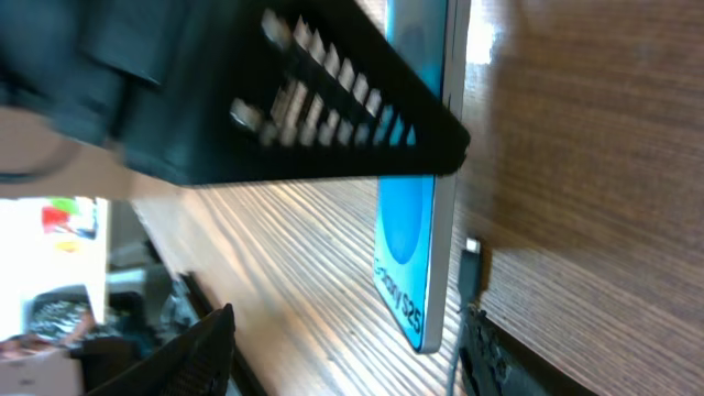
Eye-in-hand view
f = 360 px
How would you describe where the phone is, relative to the fingers, on all three gripper axes, in metres? No need to be exact. -> right by 0.03 m; up by 0.08 m; forward by 0.08 m
